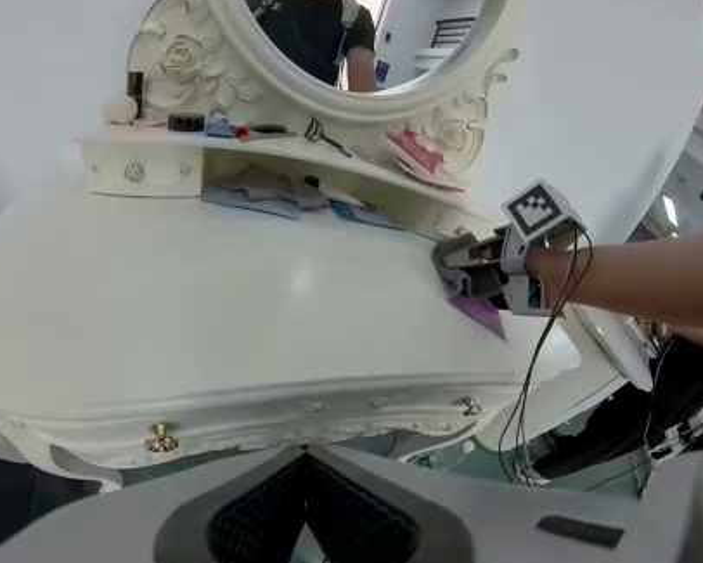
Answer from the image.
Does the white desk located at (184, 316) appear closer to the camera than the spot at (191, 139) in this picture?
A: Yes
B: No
A
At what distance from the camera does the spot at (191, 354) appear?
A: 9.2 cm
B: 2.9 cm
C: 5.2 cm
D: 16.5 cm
D
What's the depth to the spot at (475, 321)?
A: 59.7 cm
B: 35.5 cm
B
